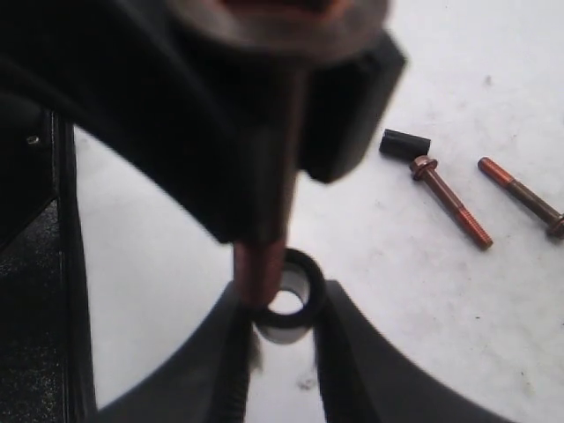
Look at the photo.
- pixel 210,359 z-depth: 8 cm
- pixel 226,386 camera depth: 7 cm
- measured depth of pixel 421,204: 30 cm
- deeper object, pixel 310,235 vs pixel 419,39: pixel 419,39
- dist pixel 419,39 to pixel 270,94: 42 cm
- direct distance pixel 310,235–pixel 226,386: 22 cm
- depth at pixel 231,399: 8 cm
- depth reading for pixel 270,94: 4 cm
